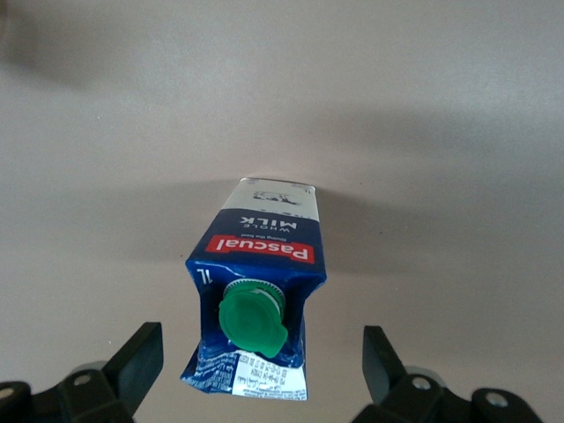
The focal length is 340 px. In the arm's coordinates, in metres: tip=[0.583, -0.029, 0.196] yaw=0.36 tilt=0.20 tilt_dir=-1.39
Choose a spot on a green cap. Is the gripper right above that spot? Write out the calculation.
Green cap: at (251, 307)
Where the gripper would land: (263, 344)
Gap right in the image ~ -0.003 m
Gap up in the image ~ 0.025 m
Image right, in the arm's axes = (cos(yaw), sin(yaw)) = (cos(0.36), sin(0.36)) = (0.936, 0.352)
Image up, in the arm's axes = (-sin(yaw), cos(yaw)) = (-0.352, 0.936)
Move = gap right * image right + gap up * image up = -0.003 * (0.936, 0.352) + 0.025 * (-0.352, 0.936) = (-0.012, 0.022) m
Target = tip + move = (0.583, -0.029) + (-0.012, 0.022) = (0.571, -0.007) m
Length of the move = sqrt((-0.012)**2 + 0.022**2) = 0.025 m
Lined up (within 0.02 m)? 0.025 >= 0.02, so no
